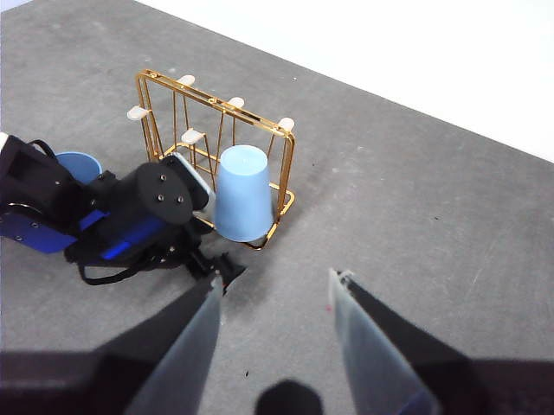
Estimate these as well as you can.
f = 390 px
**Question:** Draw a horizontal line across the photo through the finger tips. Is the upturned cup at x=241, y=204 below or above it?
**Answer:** above

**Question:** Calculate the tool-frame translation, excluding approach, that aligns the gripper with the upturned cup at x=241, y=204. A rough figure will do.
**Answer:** 2 in to the left, 4 in down

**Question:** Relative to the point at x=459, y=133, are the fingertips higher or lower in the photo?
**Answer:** lower

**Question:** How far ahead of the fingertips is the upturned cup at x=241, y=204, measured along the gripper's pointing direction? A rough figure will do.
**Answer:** about 13 in

